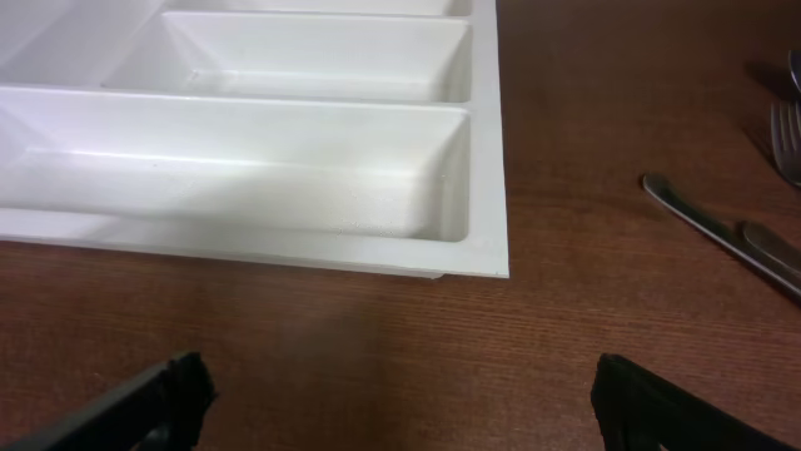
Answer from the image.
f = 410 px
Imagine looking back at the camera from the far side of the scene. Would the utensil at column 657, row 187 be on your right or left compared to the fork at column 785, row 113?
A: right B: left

A

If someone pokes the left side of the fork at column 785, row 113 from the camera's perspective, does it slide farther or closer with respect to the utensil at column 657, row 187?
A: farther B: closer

A

